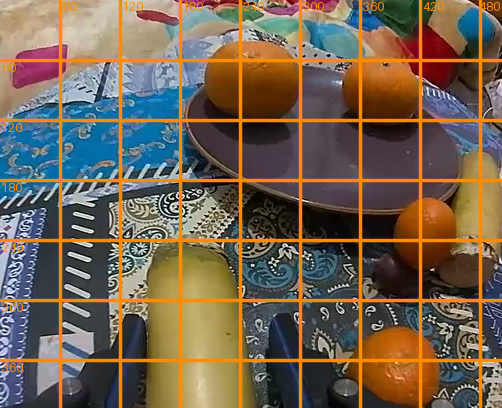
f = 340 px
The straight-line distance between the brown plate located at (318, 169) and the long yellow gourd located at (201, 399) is 15.3 cm.
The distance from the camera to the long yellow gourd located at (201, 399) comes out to 8.2 cm.
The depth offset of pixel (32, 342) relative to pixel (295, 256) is -4.7 cm.
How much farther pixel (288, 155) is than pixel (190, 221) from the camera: 4.0 cm.
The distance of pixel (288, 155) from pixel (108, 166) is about 11.4 cm.
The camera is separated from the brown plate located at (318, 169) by 20.3 cm.
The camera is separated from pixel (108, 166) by 19.7 cm.
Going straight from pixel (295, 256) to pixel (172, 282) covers 6.7 cm.
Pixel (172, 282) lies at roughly 11.5 cm from the camera.
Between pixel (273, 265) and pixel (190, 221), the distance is 4.9 cm.
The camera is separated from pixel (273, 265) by 15.6 cm.
